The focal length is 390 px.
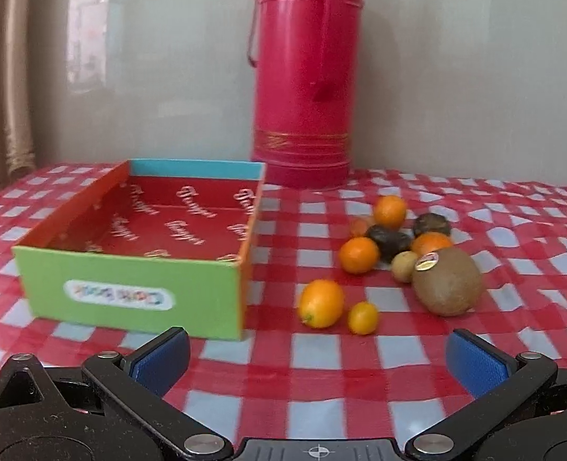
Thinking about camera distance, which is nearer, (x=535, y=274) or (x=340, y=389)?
(x=340, y=389)

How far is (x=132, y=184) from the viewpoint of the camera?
0.446 meters

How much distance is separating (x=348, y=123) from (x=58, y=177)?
47.0 cm

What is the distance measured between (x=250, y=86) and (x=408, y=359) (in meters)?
0.534

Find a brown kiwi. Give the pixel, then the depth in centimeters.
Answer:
(448, 288), 26.1 centimeters

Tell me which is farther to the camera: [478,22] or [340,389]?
[478,22]

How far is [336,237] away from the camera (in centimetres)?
40.2

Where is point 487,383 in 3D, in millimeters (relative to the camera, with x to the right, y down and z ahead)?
(60, 46, 99)

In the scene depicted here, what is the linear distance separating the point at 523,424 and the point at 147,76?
714 mm

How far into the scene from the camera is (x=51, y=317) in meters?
0.245

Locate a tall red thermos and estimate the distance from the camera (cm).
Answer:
[303, 64], 46.6 cm

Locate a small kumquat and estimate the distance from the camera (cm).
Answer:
[364, 318], 25.0 cm

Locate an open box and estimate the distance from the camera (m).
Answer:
(136, 294), 0.230 m

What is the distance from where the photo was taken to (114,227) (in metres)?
0.395

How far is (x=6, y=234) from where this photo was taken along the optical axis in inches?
14.48

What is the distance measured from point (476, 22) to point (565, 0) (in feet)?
0.735

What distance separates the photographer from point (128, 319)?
9.47 inches

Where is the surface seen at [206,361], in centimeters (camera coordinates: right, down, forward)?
(-4.8, 7.9, 22.7)

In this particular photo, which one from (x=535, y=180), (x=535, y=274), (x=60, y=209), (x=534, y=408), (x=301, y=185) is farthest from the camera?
(x=535, y=180)

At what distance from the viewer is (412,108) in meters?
0.628

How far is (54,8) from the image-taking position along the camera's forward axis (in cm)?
57.7
